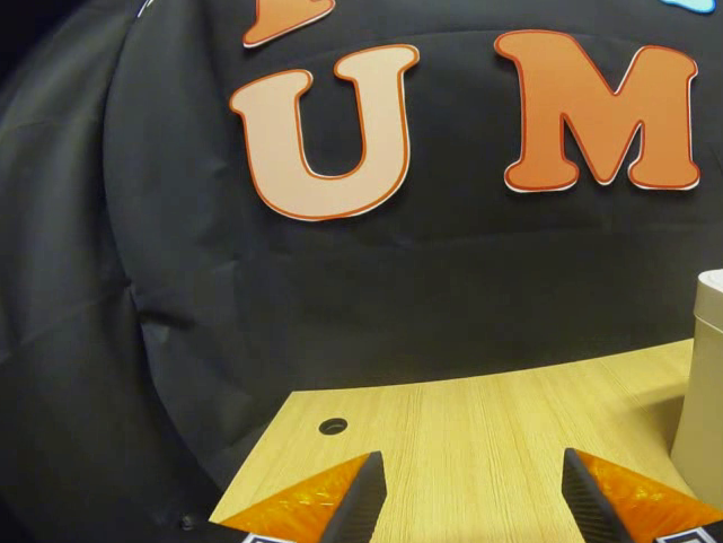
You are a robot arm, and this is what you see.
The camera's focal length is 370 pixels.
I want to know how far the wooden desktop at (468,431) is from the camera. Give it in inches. Roughly 20 inches from the viewpoint.
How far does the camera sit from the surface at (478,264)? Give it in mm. Approximately 536 millimetres.
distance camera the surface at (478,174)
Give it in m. That's 0.49 metres.
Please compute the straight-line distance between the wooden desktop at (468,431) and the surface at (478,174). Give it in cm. That's roughly 45 centimetres.
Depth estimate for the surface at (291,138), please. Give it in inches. Roughly 21 inches.
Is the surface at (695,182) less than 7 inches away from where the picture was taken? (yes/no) No
